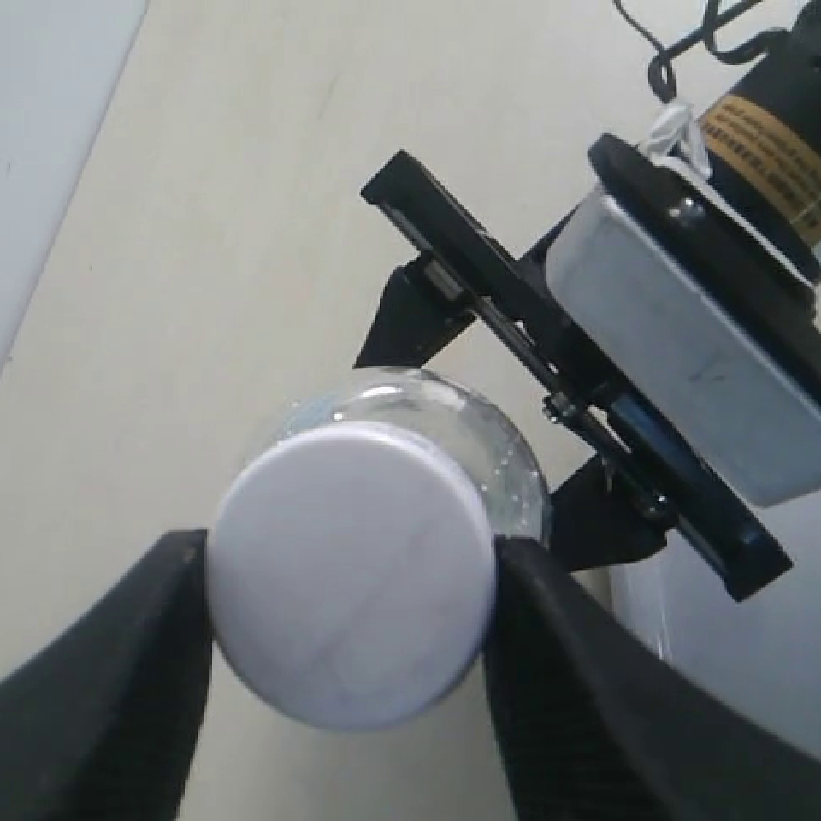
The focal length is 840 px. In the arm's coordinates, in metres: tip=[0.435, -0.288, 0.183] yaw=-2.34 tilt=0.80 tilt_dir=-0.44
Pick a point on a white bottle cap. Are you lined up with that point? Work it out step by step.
White bottle cap: pixel (349, 572)
Where the gripper would land if lowered straight down: (532, 672)
Gap right in the image ≈ 0.005 m (measured parallel to the ground, though from here the point appears left of the landing spot)
Gap up in the image ≈ 0.001 m
Image right, in the arm's axes = (cos(yaw), sin(yaw)) = (cos(-2.34), sin(-2.34)) = (-0.696, -0.718)
Image up, in the arm's axes = (-sin(yaw), cos(yaw)) = (0.718, -0.696)
Move = gap right × image right + gap up × image up = 0.005 × (-0.696, -0.718) + 0.001 × (0.718, -0.696) = (-0.003, -0.004) m
Target = tip + move = (0.435, -0.288) + (-0.003, -0.004) = (0.432, -0.292) m
Distance to move = √((-0.003)² + (-0.004)²) = 0.005 m
Lined up (within 0.02 m)? 0.005 < 0.02, so yes
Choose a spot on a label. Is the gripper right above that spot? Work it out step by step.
Label: pixel (750, 137)
Where the gripper would land if lowered straight down: (532, 672)
Gap right in the image ≈ 0.078 m
Gap up in the image ≈ 0.120 m
Image right, in the arm's axes = (cos(yaw), sin(yaw)) = (cos(-2.34), sin(-2.34)) = (-0.696, -0.718)
Image up, in the arm's axes = (-sin(yaw), cos(yaw)) = (0.718, -0.696)
Move = gap right × image right + gap up × image up = 0.078 × (-0.696, -0.718) + 0.120 × (0.718, -0.696) = (0.032, -0.140) m
Target = tip + move = (0.435, -0.288) + (0.032, -0.140) = (0.467, -0.428) m
Distance to move = √(0.032² + (-0.140)²) = 0.144 m
Lined up (within 0.02 m)? 0.144 ≥ 0.02, so no
